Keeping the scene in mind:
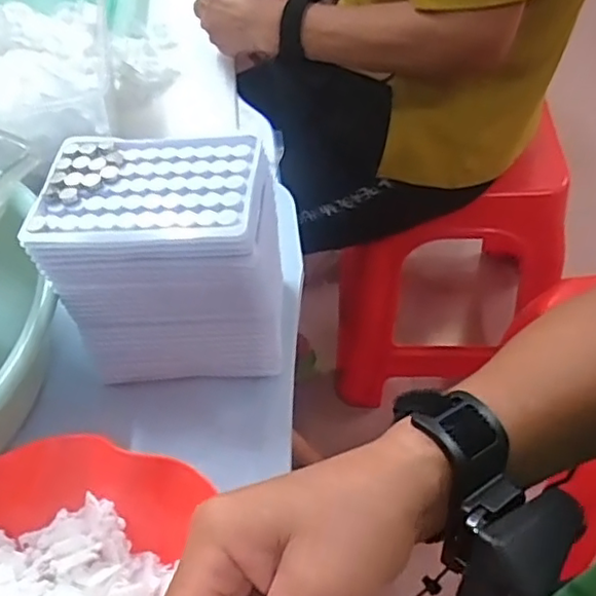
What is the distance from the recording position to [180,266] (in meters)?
0.366

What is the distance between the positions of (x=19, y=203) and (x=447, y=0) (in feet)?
1.389

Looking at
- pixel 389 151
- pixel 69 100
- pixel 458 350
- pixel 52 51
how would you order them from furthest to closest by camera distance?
pixel 458 350 > pixel 389 151 > pixel 52 51 > pixel 69 100

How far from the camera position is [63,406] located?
1.474 feet

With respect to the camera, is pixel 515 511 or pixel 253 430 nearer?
pixel 515 511

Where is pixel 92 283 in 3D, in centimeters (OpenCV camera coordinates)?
(-12.2, -0.9, 38.3)

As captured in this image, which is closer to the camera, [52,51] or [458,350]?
[52,51]

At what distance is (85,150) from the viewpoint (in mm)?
408

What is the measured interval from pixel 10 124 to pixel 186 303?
0.888 ft

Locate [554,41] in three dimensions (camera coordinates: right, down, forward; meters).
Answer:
(0.293, -0.293, 0.745)

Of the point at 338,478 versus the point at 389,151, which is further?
the point at 389,151

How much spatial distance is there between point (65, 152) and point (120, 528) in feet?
0.753

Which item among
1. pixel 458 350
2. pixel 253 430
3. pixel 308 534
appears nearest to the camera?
pixel 308 534

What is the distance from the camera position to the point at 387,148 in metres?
0.772

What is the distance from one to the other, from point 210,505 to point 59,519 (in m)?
0.171

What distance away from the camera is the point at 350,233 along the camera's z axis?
0.875 meters

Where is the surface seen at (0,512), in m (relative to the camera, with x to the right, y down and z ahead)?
(-0.169, 0.121, 0.364)

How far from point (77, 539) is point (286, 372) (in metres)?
0.165

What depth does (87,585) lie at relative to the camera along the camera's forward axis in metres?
0.348

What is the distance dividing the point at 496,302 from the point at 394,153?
2.700ft

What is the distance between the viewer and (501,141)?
0.782 metres

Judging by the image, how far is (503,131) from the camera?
2.524ft

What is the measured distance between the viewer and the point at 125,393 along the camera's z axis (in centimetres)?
45.3
